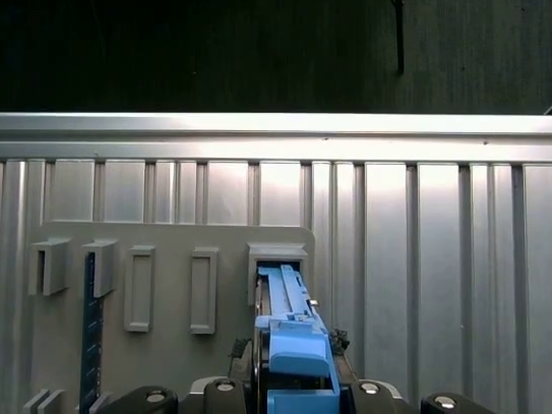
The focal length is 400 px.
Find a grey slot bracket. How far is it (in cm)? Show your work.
Location: (49, 255)
Endpoints: (47, 295), (50, 240)
Apparent size = √((50 − 47)² + (295 − 240)²) = 55 px
True size ≈ 3.7 cm
Distance = focal length × true size / apparent size = 400 × 3.7 / 55 = 26.9 cm
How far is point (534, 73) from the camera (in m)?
1.070
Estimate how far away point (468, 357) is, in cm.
29.6
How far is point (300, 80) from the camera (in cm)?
109.0
